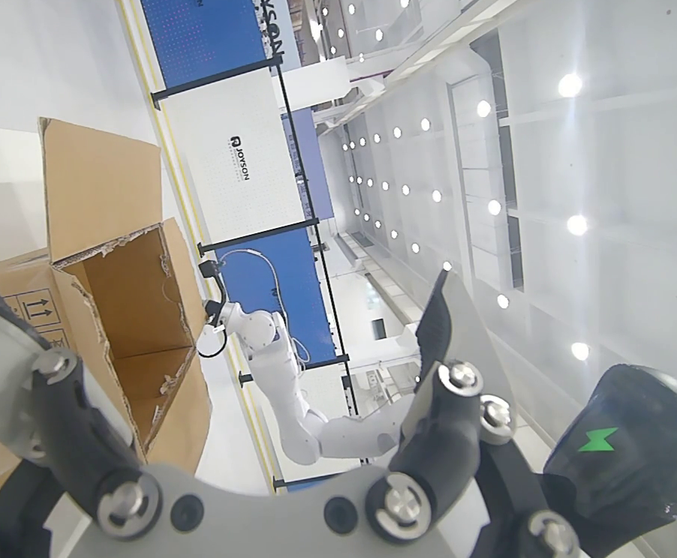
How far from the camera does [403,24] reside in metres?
5.940

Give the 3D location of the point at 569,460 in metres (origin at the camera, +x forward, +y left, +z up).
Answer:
(0.575, -0.328, -0.259)

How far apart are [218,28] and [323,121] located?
4874 millimetres

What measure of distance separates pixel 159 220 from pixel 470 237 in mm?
6318

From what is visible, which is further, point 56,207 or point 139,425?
point 139,425

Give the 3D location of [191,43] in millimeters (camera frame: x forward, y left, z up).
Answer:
(2658, 1174, 1945)

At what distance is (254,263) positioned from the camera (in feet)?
11.123

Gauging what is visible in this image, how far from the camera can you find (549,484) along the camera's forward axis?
0.589 meters

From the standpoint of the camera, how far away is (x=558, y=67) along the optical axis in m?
4.248

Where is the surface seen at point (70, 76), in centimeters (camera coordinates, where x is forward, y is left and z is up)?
(157.4, 138.3, 107.0)

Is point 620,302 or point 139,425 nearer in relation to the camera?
point 139,425

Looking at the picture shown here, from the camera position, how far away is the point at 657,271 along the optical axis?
12.987ft

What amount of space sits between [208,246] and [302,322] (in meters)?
1.202

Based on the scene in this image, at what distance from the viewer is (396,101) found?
23.309ft

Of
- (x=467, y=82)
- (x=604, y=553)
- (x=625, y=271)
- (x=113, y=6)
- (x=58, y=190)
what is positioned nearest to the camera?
(x=58, y=190)

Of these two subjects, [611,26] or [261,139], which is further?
[611,26]

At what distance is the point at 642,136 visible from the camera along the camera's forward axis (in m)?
3.719

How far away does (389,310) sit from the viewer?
24.742 ft

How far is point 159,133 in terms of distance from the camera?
283.0 cm

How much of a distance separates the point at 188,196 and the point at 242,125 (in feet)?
2.658

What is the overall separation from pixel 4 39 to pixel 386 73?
20.493 feet

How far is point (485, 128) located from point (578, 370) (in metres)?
3.429

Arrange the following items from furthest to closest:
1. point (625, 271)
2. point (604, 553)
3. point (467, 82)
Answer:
1. point (467, 82)
2. point (625, 271)
3. point (604, 553)
